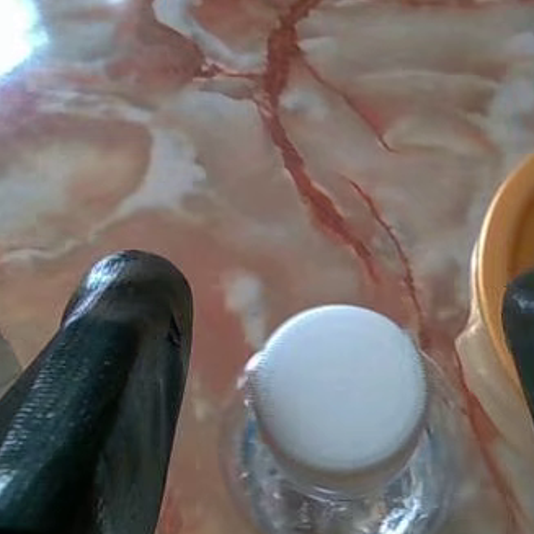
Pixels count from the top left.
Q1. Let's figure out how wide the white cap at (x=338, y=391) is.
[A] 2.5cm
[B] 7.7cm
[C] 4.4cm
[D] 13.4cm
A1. [A]

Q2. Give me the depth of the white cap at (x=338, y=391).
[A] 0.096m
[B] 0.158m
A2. [A]

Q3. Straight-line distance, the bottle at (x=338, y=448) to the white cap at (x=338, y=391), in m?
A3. 0.008m

